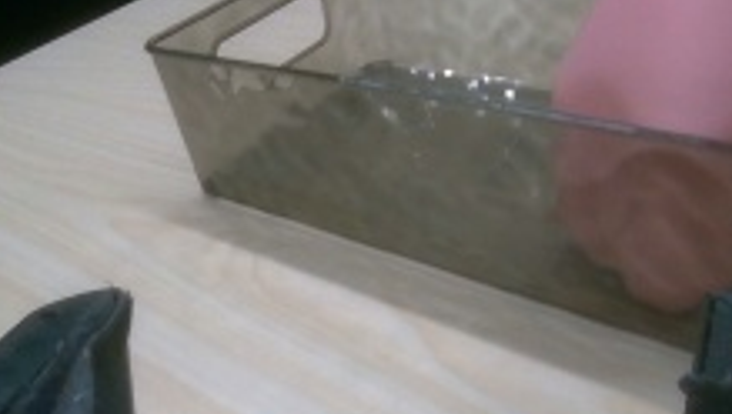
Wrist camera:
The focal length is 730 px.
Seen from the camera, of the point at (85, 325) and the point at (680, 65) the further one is the point at (680, 65).
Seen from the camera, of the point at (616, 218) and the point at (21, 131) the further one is the point at (21, 131).
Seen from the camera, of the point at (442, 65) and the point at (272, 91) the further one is the point at (442, 65).
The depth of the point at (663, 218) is 205 mm.
